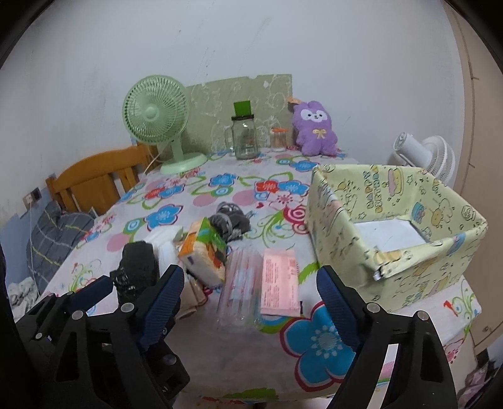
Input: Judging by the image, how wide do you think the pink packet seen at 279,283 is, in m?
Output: 0.039 meters
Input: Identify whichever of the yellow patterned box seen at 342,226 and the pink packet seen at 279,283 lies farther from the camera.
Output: The pink packet
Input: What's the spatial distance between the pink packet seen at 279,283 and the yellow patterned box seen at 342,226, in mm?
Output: 96 millimeters
